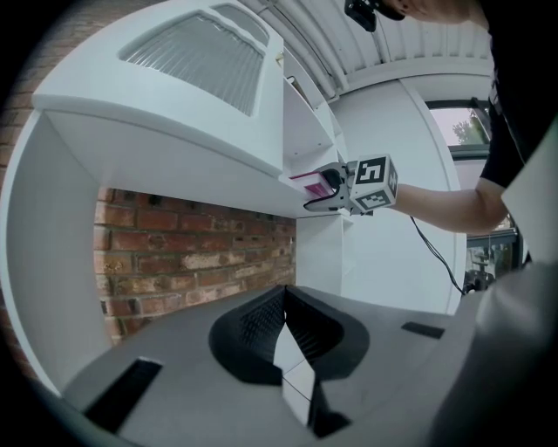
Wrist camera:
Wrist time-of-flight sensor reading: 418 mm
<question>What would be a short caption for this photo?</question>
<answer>Handheld gripper at a white cabinet</answer>
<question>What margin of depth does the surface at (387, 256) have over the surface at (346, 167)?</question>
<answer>0.575 m</answer>
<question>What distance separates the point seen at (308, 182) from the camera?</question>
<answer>0.270 m</answer>
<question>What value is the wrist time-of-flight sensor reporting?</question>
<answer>418 mm</answer>
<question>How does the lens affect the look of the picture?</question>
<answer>The wide-angle lens bends straight lines and leaves the corners dark.</answer>
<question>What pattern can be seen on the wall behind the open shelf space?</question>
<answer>It has rows of reddish-brown bricks with visible mortar lines.</answer>
